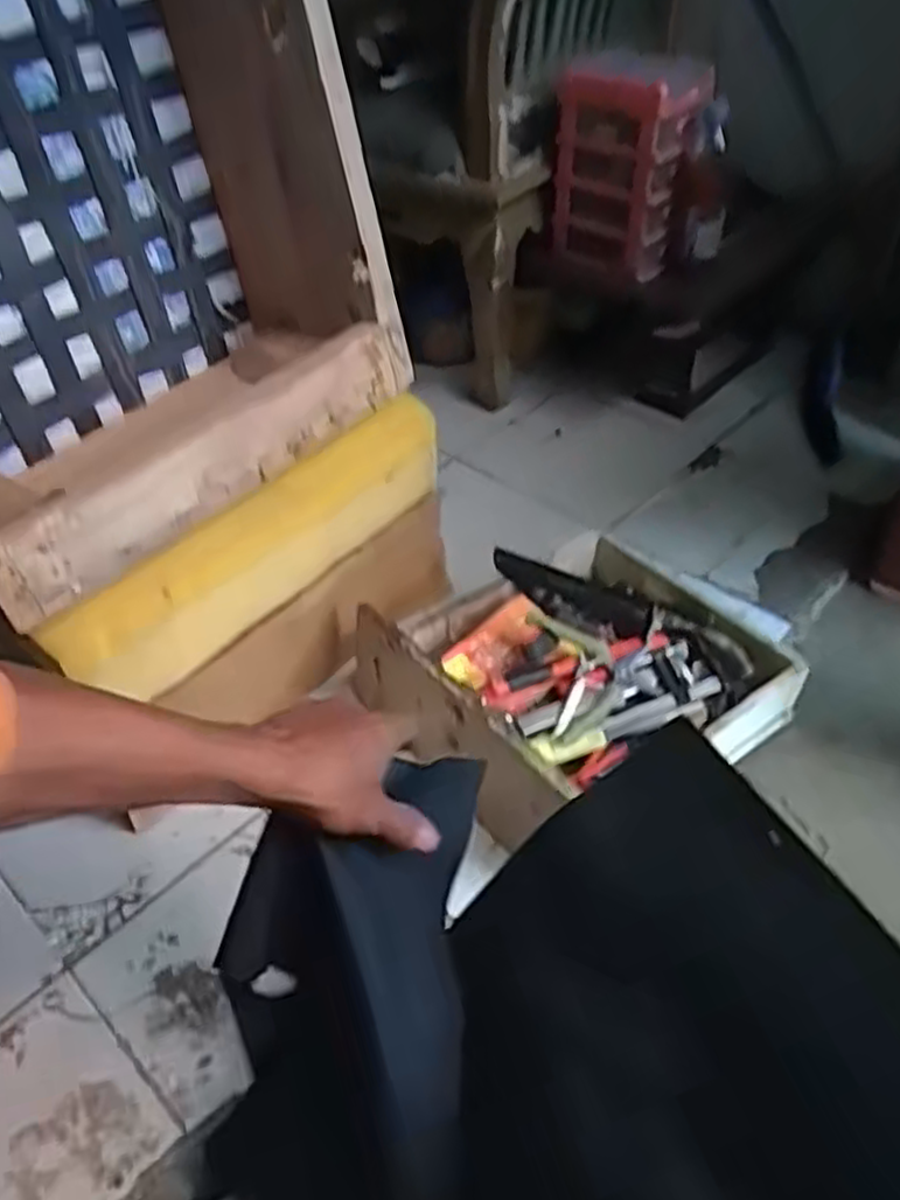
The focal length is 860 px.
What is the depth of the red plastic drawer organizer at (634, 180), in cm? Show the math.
Endpoints: (653, 54), (589, 266)
Physical span ~ 33.7 cm
Span in pixels = sqrt((653 - 589)**2 + (266 - 54)**2) = 221 px
Depth = focal length * physical span / span in pixels = 860 * 33.7 / 221 = 131.1 cm
